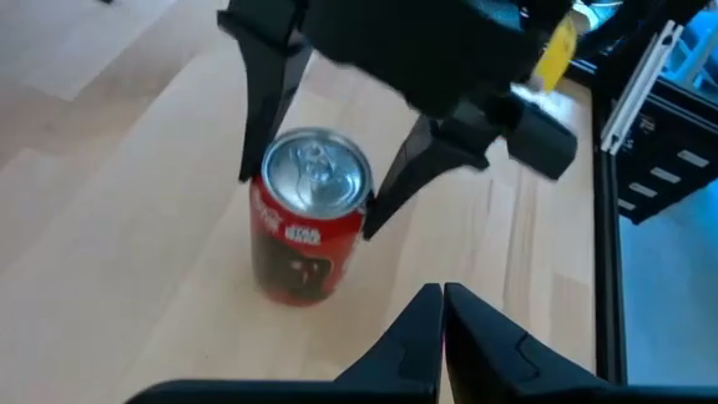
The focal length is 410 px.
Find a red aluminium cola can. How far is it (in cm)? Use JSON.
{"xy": [312, 186], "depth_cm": 19.6}
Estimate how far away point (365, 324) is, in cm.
29.6
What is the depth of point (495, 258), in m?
0.360
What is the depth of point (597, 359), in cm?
34.6
